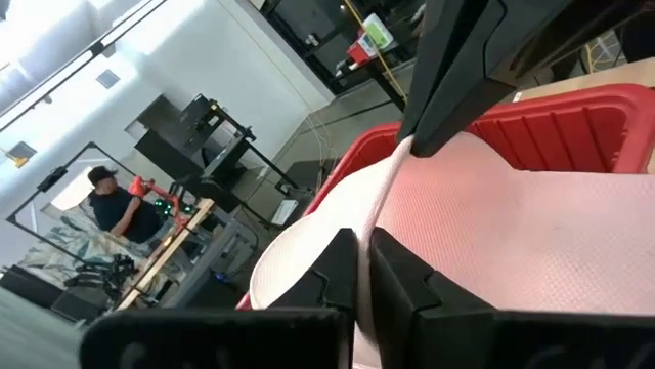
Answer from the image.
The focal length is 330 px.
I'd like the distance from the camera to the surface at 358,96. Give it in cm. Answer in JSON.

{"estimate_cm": 491.7}

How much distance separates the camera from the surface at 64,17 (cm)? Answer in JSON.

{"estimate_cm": 364.5}

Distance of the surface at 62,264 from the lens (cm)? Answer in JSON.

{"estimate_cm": 368.5}

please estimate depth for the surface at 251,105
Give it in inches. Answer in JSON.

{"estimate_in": 201.8}

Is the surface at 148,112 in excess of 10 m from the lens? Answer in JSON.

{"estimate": false}

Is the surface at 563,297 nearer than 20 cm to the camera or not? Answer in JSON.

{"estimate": true}

